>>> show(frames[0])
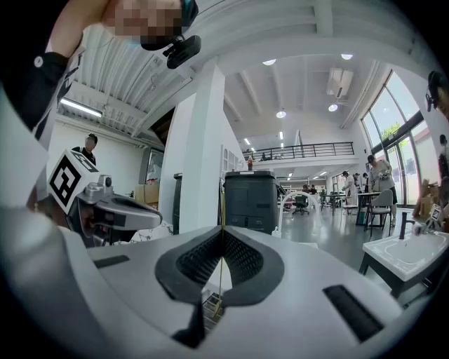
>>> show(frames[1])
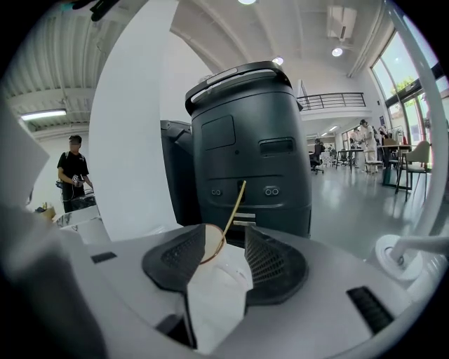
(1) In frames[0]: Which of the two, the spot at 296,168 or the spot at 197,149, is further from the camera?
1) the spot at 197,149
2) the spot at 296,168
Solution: 2
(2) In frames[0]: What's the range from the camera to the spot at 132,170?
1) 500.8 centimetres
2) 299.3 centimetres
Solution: 2
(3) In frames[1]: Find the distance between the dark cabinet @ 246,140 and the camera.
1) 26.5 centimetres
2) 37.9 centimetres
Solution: 2
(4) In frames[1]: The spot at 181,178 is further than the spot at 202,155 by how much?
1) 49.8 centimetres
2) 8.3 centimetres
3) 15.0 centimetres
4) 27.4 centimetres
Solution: 4
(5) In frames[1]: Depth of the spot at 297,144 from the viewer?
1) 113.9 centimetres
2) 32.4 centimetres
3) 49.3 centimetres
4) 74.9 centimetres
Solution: 2
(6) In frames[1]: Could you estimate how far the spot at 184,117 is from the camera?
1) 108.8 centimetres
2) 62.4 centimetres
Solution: 1
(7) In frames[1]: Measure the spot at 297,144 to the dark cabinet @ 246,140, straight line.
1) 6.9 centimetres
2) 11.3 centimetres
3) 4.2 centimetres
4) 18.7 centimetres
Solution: 4
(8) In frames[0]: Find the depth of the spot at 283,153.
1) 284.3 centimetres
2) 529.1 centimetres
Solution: 2
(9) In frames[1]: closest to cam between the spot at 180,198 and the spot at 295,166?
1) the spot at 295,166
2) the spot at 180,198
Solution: 1
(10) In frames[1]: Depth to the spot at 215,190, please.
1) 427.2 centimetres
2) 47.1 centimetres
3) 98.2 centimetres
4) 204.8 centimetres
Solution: 2
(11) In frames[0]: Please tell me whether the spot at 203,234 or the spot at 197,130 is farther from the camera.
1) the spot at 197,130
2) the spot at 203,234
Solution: 1
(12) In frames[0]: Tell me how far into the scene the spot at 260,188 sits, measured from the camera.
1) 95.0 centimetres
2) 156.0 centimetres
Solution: 1
